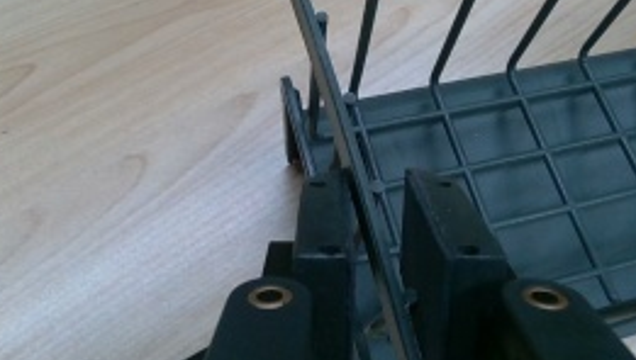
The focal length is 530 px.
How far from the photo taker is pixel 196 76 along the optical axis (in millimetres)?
224

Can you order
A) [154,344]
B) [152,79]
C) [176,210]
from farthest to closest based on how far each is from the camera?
[152,79] → [176,210] → [154,344]

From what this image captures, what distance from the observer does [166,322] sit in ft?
0.600

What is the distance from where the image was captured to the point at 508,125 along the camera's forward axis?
0.199m

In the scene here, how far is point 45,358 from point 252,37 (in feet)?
0.489

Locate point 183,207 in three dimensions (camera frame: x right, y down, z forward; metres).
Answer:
(-0.051, 0.011, 0.200)

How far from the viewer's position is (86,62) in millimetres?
225

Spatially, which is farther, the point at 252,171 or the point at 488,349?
the point at 252,171

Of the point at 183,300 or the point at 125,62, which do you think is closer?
the point at 183,300

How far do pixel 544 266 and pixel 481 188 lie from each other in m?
0.034

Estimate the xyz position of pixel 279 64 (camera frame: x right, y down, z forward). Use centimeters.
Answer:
(-1.7, -5.0, 22.9)

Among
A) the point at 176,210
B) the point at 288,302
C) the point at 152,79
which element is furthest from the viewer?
the point at 152,79

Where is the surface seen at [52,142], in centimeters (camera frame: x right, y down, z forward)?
(-10.4, -1.5, 20.9)

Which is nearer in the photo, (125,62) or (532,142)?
(532,142)

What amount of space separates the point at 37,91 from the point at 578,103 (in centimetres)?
21.7

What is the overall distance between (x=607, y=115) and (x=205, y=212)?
0.519ft

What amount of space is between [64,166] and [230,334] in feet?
0.547

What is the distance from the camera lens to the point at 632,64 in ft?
0.695

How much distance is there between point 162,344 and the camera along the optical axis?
0.180m

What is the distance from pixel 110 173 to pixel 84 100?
1.42 inches

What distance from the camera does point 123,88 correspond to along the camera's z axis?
0.220 meters

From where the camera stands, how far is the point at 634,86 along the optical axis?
0.209 metres

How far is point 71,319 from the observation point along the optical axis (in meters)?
0.182
